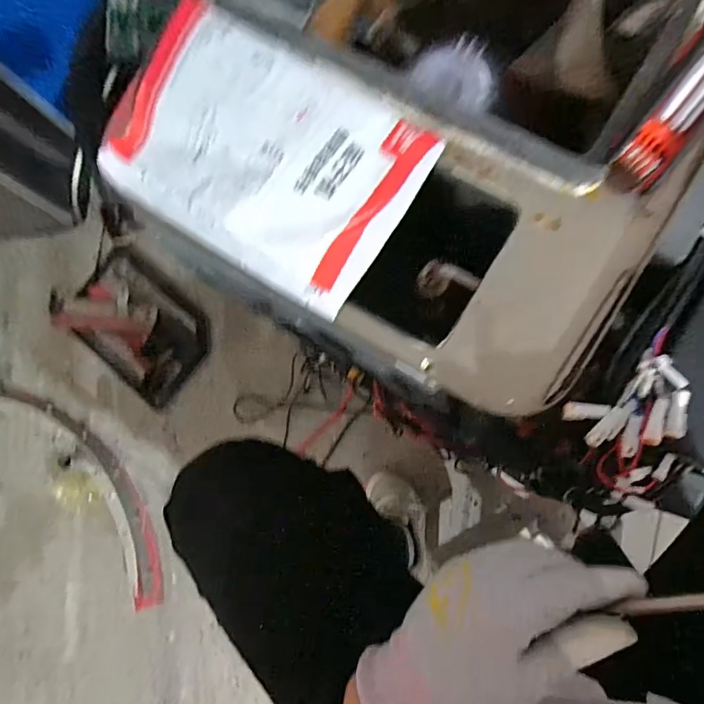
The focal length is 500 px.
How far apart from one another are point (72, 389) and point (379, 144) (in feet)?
3.08

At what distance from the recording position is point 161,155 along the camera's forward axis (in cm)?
37.4

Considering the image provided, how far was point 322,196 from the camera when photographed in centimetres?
32.8

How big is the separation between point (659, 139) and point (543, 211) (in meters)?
0.07

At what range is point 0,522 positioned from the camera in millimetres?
1033

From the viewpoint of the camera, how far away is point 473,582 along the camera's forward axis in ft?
0.72

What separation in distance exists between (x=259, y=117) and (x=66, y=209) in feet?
2.85

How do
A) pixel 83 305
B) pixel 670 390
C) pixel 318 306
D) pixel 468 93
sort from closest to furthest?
pixel 670 390
pixel 318 306
pixel 468 93
pixel 83 305

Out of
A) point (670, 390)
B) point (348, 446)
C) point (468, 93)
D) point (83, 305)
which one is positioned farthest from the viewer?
point (83, 305)

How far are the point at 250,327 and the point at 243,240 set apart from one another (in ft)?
2.16

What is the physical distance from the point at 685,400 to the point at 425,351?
0.15 meters

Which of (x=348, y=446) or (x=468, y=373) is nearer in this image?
(x=468, y=373)

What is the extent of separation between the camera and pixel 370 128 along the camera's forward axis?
0.34m

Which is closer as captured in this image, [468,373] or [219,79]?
[468,373]

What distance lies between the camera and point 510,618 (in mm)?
210

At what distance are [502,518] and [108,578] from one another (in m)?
0.75

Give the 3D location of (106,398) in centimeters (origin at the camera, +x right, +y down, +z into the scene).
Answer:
(-48.6, 10.2, 103.9)

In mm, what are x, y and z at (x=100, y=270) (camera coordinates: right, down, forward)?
(-488, -151, 1054)

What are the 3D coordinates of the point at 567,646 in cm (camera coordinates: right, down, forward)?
(10.2, 14.0, 21.1)

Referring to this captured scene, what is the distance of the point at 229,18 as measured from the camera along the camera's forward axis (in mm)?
378

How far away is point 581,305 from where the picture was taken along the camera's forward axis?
0.30 m

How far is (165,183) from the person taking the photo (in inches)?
14.34
